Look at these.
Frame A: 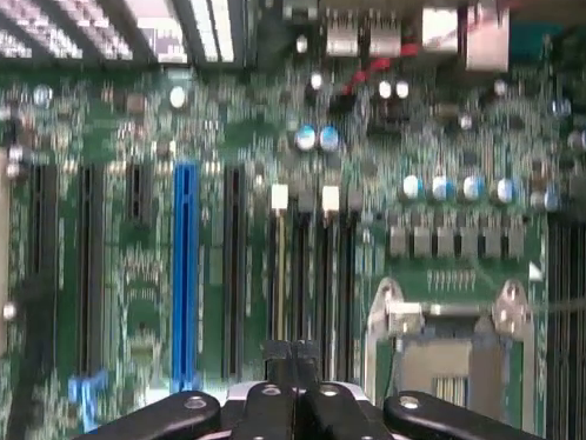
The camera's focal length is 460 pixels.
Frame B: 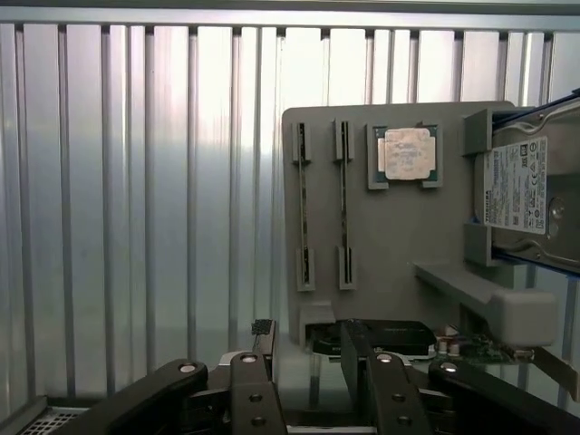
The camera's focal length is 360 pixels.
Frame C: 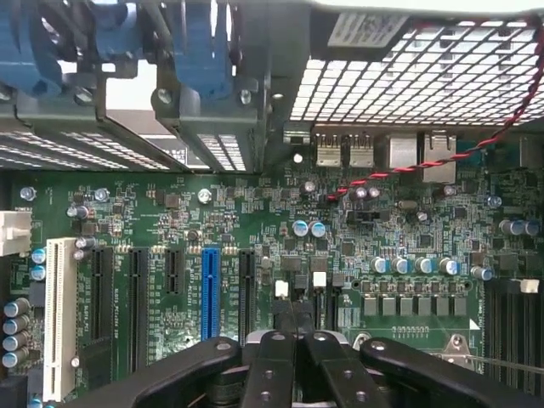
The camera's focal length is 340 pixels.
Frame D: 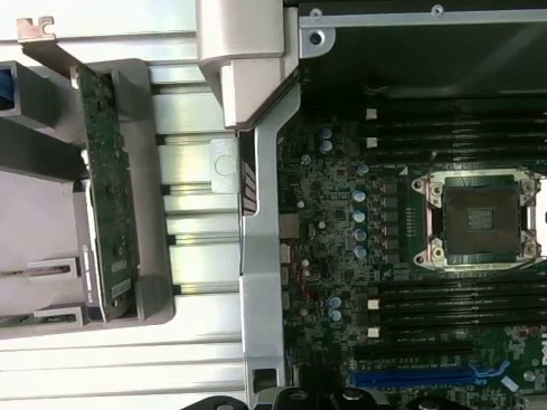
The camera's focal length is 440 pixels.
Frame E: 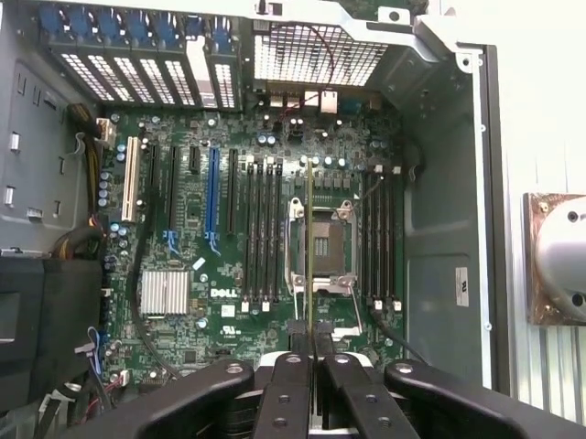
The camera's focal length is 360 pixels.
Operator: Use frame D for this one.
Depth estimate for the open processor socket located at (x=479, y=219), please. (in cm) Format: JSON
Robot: {"result_cm": 32.3}
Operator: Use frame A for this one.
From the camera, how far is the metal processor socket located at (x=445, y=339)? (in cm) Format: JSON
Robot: {"result_cm": 20.7}
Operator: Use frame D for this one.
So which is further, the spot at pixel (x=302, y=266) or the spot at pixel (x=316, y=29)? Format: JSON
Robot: {"result": "spot at pixel (x=302, y=266)"}
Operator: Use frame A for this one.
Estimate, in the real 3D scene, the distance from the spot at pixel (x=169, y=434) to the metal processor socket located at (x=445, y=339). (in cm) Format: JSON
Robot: {"result_cm": 14.9}
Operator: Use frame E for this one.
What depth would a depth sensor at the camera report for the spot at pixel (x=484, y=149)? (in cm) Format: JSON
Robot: {"result_cm": 25.3}
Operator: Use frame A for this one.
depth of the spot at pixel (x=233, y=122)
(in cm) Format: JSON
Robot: {"result_cm": 20.0}
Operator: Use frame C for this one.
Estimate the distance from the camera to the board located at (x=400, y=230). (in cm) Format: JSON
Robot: {"result_cm": 19.5}
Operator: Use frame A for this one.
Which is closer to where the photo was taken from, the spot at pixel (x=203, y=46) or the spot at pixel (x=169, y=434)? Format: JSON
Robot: {"result": "spot at pixel (x=169, y=434)"}
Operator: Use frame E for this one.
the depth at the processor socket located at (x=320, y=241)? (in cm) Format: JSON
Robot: {"result_cm": 38.4}
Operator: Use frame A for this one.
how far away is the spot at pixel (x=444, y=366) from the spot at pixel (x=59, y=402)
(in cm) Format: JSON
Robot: {"result_cm": 16.8}
